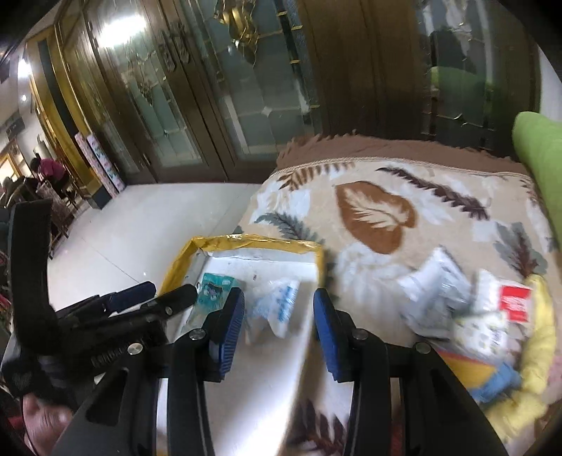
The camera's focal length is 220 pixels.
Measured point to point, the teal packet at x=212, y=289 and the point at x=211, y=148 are 1.124 meters apart.
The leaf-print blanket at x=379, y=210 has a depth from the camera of 0.283 meters.
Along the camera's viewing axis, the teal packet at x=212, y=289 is 0.252 meters out.
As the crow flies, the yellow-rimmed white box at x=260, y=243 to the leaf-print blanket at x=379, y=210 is 0.173 meters.
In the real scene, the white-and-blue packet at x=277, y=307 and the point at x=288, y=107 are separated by 0.878 meters, point to point.
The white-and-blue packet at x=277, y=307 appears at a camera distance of 0.199 meters.
